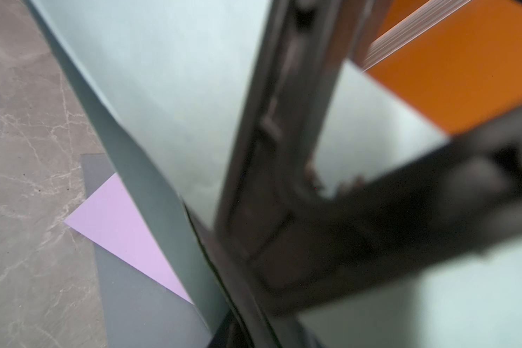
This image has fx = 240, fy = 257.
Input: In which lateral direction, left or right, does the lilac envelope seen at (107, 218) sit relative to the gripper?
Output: left
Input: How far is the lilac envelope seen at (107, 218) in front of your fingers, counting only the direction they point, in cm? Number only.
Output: 10.1
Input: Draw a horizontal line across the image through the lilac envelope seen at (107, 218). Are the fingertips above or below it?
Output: below
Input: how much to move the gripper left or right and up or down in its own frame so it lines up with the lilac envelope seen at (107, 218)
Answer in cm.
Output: left 16.1 / down 4.1
